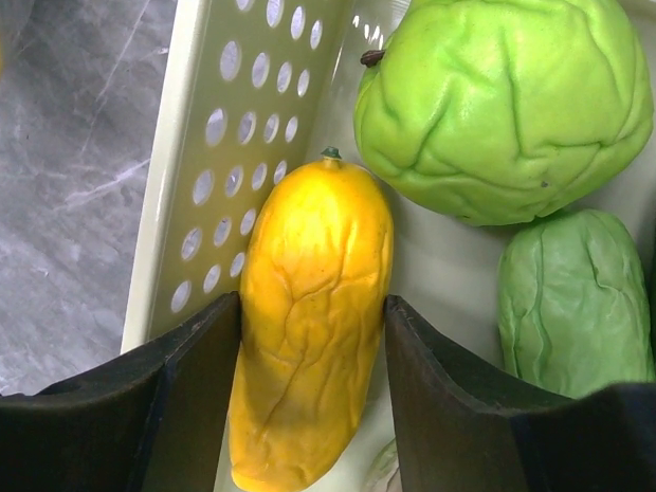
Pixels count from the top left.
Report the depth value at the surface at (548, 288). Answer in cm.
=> ~12.7cm
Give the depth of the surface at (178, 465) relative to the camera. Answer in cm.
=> ~8.7cm
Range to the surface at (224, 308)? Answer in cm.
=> ~12.7cm
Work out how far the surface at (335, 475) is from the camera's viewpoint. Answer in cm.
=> ~20.3cm
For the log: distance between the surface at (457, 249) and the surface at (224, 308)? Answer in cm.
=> ~8.6cm
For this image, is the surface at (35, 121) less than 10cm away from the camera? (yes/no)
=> no
